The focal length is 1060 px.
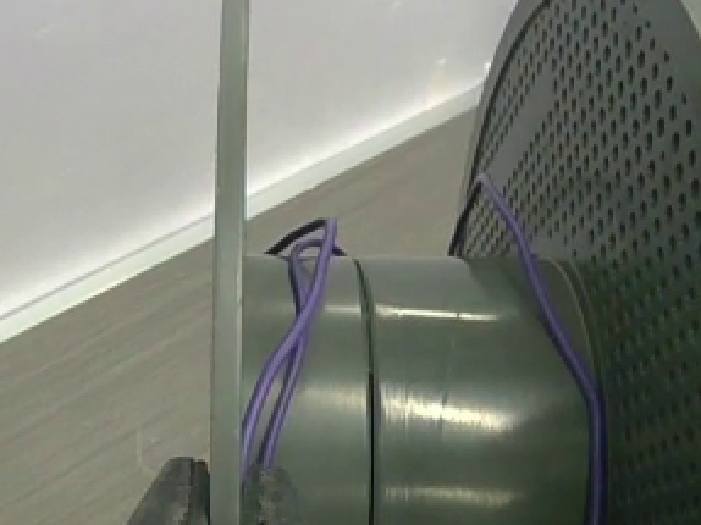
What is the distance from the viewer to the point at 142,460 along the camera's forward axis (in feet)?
2.373

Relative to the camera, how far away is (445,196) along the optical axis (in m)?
0.943

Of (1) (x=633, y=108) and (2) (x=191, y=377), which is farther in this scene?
(2) (x=191, y=377)

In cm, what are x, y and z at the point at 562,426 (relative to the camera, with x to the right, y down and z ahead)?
(3.4, 2.7, 17.4)

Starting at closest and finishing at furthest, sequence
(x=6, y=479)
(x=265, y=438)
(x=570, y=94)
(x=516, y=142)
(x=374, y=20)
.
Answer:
(x=265, y=438) < (x=570, y=94) < (x=516, y=142) < (x=6, y=479) < (x=374, y=20)

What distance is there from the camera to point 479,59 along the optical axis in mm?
1052

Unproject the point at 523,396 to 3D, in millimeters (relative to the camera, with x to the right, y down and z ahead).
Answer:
(28, 22, 175)

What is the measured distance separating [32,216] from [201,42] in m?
0.183

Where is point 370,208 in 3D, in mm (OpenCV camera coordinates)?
(14, -44, 925)

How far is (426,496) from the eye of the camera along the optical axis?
16.9cm

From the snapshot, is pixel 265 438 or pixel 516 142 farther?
pixel 516 142

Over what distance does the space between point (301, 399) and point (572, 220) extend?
5.6 centimetres

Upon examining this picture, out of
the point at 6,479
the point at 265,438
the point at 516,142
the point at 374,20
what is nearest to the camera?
the point at 265,438

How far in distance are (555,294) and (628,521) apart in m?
0.044

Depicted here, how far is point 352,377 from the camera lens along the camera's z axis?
17.3cm

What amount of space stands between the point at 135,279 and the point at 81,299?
0.047 metres

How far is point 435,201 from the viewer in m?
0.936

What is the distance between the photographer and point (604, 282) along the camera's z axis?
0.173 m

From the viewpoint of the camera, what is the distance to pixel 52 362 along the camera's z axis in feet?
2.561

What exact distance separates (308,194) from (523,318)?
0.756 meters

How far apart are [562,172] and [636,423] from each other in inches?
2.08

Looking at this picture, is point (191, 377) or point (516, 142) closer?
point (516, 142)

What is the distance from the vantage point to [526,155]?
0.691ft
